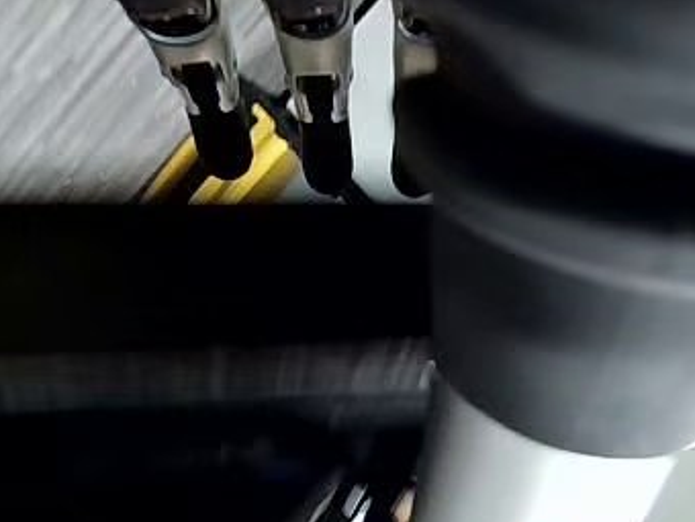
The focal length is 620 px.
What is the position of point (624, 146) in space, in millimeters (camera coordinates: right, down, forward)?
(27, -11, 60)

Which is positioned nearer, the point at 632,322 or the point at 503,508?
the point at 632,322

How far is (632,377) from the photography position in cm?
7.2

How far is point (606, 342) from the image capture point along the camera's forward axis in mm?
70

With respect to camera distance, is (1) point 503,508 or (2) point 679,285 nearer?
(2) point 679,285

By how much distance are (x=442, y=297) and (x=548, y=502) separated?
0.129 feet

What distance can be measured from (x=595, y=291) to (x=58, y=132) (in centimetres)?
160.4

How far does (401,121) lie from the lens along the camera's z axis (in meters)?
0.08

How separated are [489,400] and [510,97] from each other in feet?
0.14

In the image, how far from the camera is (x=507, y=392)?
0.269ft

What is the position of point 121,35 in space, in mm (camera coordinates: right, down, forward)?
(-459, -456, 1396)

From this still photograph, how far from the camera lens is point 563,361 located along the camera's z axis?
74mm

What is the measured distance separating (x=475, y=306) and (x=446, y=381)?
0.066ft

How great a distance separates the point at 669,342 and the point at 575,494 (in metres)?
0.04

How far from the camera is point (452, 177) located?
0.07 meters

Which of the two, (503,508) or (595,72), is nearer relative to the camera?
(595,72)

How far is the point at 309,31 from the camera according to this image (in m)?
0.15

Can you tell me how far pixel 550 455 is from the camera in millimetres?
85

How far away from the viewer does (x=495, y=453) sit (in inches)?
3.57

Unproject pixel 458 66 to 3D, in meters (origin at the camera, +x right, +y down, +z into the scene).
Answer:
(0.012, -0.020, 0.068)
